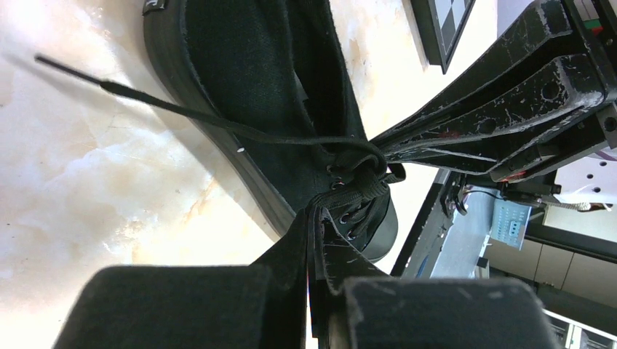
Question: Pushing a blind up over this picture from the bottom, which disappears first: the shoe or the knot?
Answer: the knot

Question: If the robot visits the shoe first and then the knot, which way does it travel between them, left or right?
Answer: right

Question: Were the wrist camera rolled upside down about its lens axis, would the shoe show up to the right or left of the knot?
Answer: right

